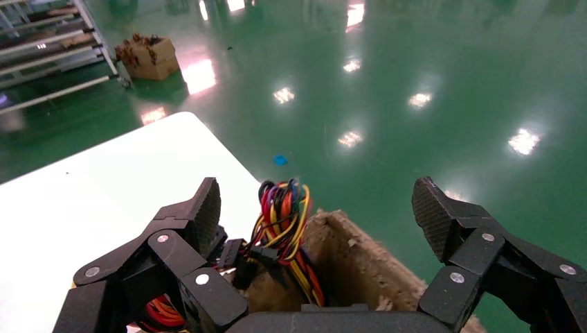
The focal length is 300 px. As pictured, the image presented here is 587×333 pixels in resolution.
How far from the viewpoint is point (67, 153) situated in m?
1.85

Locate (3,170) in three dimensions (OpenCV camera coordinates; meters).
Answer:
(-1.728, 0.004, 1.773)

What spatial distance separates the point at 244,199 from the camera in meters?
0.64

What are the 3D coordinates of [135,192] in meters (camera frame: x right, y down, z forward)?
(-0.361, 0.051, 0.677)

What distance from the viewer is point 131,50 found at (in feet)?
7.75

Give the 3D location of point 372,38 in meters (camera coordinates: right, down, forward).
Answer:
(0.710, -1.205, 2.765)

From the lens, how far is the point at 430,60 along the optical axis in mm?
2378

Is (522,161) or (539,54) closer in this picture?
(522,161)

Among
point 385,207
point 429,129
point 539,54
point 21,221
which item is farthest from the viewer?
point 539,54

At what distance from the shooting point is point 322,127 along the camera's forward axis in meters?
1.86

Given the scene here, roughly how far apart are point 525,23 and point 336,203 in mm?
2807

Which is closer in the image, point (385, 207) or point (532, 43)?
point (385, 207)

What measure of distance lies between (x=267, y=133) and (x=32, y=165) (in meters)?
1.42

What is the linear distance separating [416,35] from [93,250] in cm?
297.5

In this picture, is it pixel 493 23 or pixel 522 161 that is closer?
pixel 522 161

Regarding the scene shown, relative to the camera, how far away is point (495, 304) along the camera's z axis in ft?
3.42

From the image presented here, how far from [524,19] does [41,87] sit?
14.458 feet

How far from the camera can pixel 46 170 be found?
75.0 centimetres

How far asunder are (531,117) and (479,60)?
77.2 cm

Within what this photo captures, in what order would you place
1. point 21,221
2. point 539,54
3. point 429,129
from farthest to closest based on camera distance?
point 539,54
point 429,129
point 21,221

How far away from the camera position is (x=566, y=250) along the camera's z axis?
117.2 centimetres

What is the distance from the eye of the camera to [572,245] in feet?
3.89

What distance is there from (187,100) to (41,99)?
1185 mm
